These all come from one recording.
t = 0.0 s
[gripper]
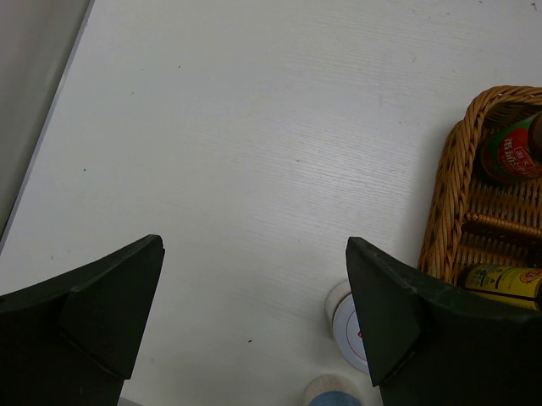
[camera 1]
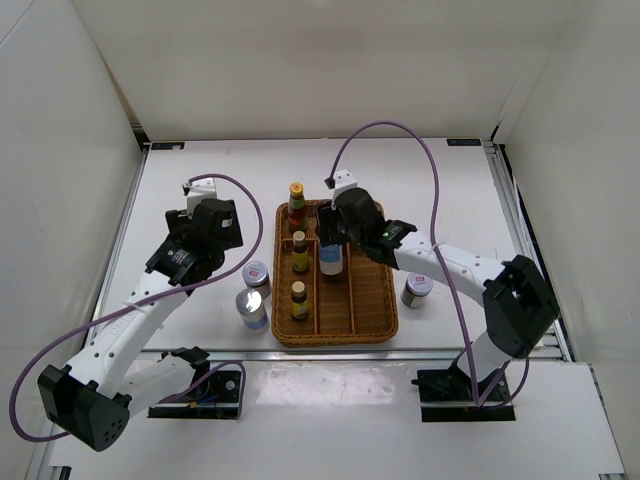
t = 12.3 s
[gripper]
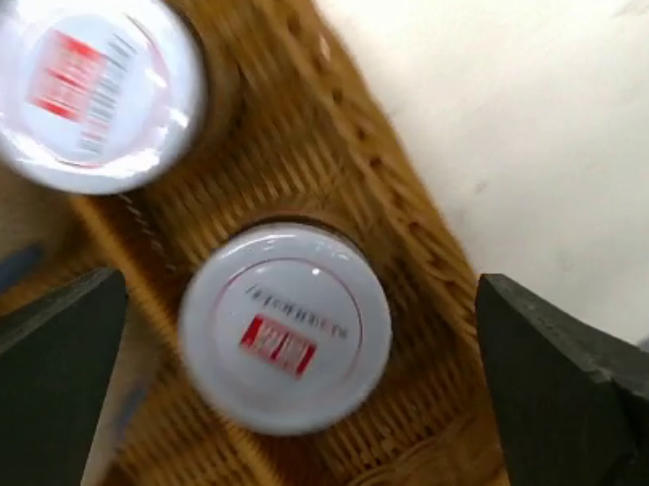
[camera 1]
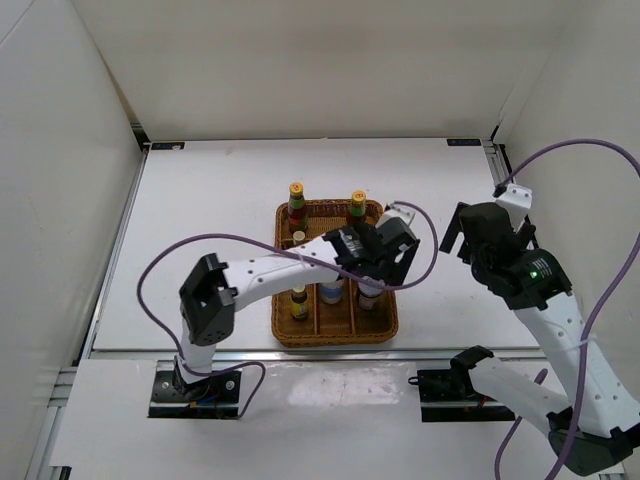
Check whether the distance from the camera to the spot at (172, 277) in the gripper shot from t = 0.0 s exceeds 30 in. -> No
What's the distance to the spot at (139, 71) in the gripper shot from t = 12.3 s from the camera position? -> 6.6 in
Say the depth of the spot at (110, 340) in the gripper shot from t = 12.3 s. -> 5.6 in
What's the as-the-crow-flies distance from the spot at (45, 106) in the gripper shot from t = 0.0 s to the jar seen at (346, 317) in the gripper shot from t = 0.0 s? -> 16.8 in
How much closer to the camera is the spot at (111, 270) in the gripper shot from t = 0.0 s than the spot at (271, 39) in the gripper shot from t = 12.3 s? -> 6.0 in
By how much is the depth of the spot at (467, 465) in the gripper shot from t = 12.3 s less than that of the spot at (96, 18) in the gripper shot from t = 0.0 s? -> 5.9 in
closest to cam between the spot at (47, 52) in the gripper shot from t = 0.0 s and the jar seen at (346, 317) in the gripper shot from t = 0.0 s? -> The jar seen at (346, 317) in the gripper shot from t = 0.0 s
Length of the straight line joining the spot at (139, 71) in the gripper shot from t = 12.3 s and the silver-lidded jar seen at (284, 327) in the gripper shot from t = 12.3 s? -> 3.2 in
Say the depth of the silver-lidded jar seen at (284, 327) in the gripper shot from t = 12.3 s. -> 7.1 in
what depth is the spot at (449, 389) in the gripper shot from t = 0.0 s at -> 2.7 in
